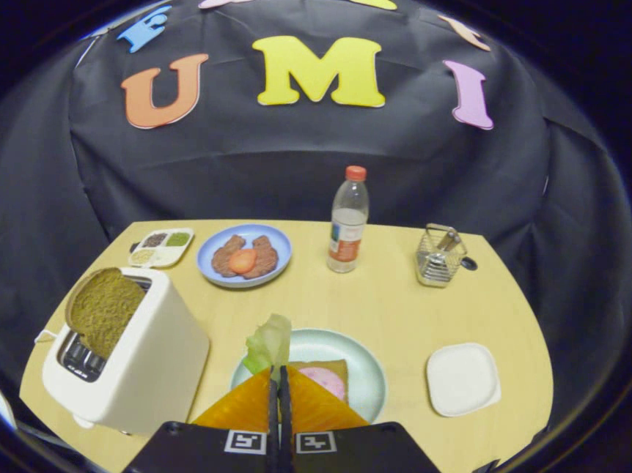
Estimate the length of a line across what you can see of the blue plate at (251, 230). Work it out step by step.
Real size: about 20.9 cm
Edges: (198, 267), (290, 244)
Size in pixels = sqrt((290 - 198)^2 + (267 - 244)^2) = 95 px
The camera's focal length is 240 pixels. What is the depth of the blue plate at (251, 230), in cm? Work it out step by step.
Distance = focal length * real size / size in pixels = 240 * 20.9 / 95 = 52.8 cm
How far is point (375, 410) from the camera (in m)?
0.23
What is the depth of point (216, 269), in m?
0.47
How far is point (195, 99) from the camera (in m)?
0.49
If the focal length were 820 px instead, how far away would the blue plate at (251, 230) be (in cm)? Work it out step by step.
Distance = focal length * real size / size in pixels = 820 * 20.9 / 95 = 180.4 cm
